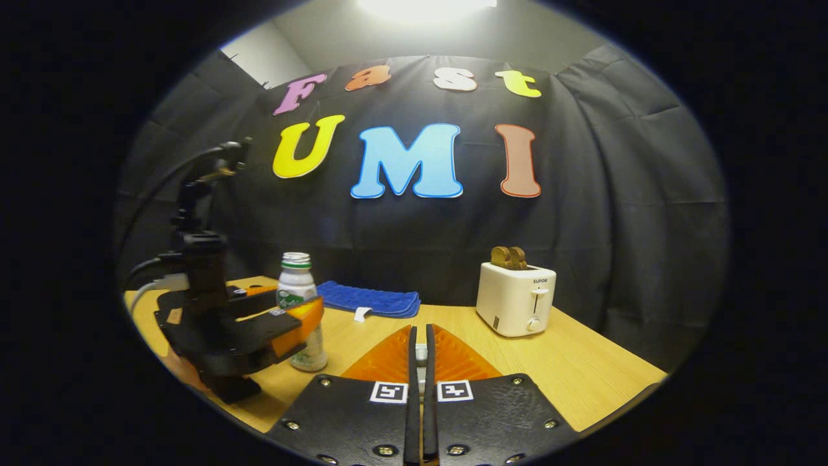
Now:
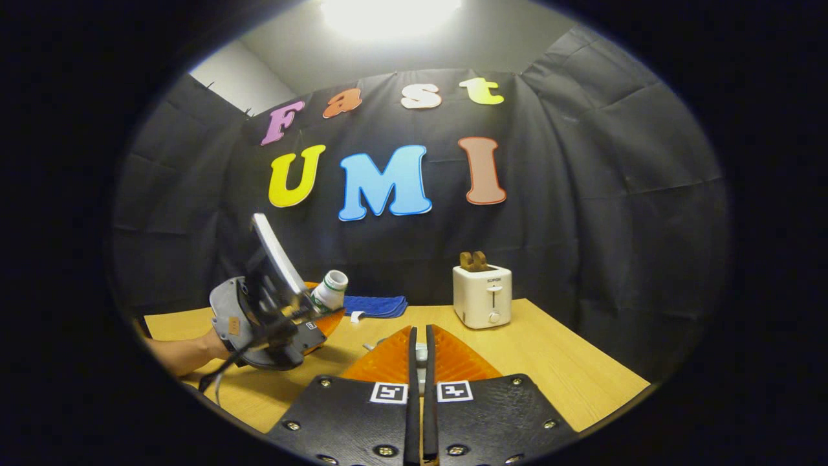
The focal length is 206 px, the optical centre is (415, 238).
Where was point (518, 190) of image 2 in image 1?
[553, 187]
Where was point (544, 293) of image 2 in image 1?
[573, 300]
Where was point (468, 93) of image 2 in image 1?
[504, 83]
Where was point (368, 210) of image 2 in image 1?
[387, 187]
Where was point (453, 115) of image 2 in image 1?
[489, 101]
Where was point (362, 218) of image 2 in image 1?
[379, 196]
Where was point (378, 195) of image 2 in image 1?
[401, 173]
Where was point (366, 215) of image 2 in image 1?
[384, 194]
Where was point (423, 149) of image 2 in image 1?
[456, 129]
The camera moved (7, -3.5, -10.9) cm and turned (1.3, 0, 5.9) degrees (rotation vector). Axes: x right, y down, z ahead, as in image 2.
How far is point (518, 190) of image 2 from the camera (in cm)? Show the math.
Same point in image 1: (553, 187)
Lens distortion: too large to triangulate
Estimated depth ≈ 70.3 cm
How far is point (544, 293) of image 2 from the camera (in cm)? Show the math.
Same point in image 1: (573, 300)
Lens distortion: too large to triangulate
Estimated depth ≈ 63.0 cm
